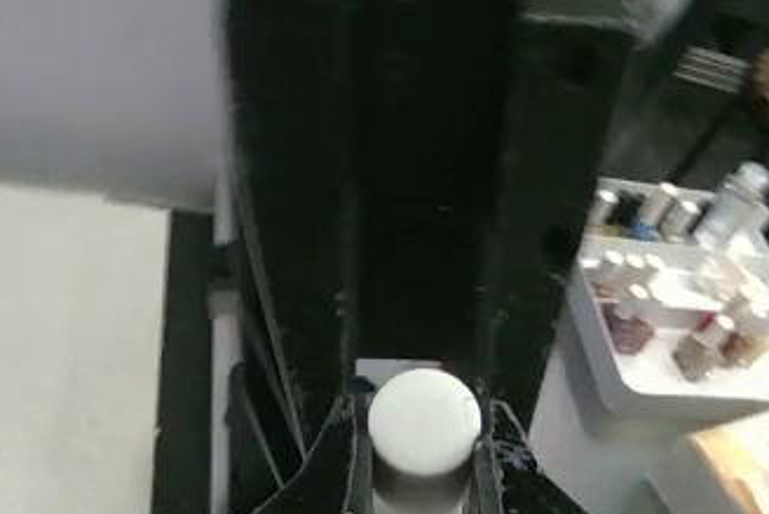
In the OpenGL convention, where the camera looks down the negative z axis, which object has a z value nearer to zero, the white bottle cap near [425, 411] or the small bottle near [744, 193]?
Answer:
the white bottle cap
If x increases rightward in the image, is the image x of the white bottle cap near [425, 411] minus the image x of the small bottle near [744, 193] positive or negative?
Answer:
negative
For someone facing the camera, would it be right to tell them the small bottle near [744, 193] is on their right compared to the white bottle cap near [425, 411]?
Answer:
no
Flicking between left and right images of a stereo camera here, which would appear to jump less: the white bottle cap near [425, 411] or the small bottle near [744, 193]?
Answer:
the small bottle
